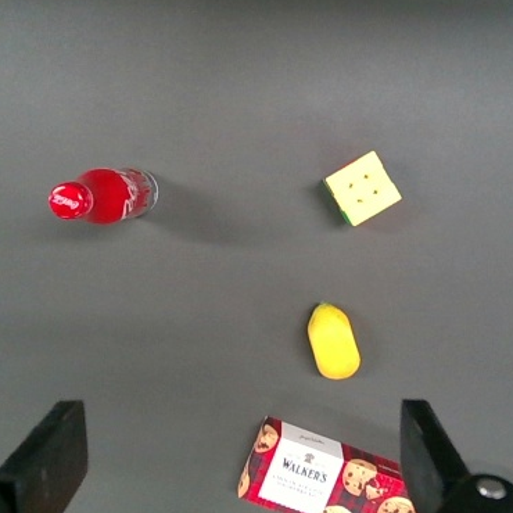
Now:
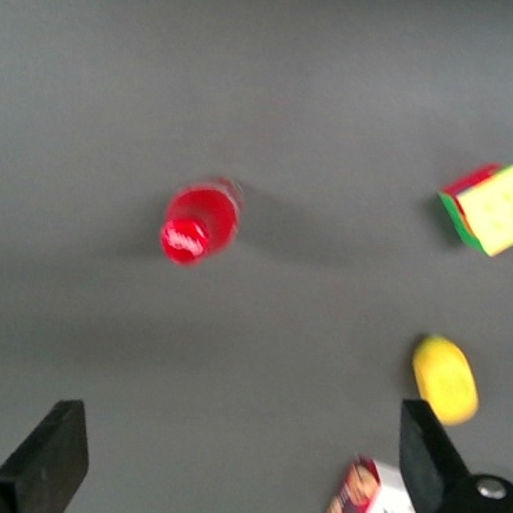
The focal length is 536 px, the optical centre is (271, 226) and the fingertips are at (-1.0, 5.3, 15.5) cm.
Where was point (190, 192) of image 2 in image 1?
[112, 182]
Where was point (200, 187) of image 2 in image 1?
[120, 179]
